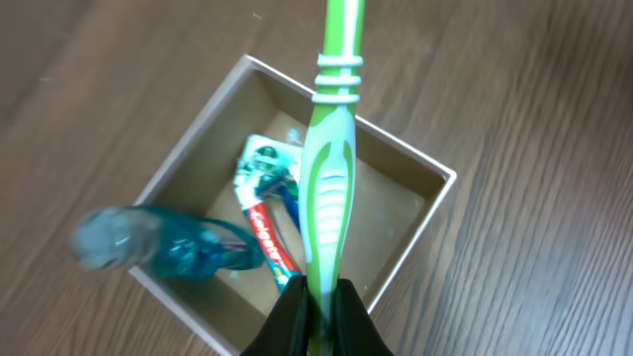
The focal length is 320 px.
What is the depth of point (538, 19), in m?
0.337
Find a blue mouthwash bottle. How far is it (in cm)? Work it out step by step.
Location: (185, 245)
Endpoints: (164, 277), (172, 210)
Span in the image = sqrt((172 - 164)^2 + (277 - 210)^2) = 67 px
Real span ≈ 4.3 cm
Distance from the camera = focal length * real span / span in the image = 320 * 4.3 / 67 = 20.5 cm
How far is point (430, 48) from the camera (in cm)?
34.8
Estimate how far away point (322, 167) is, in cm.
7.2
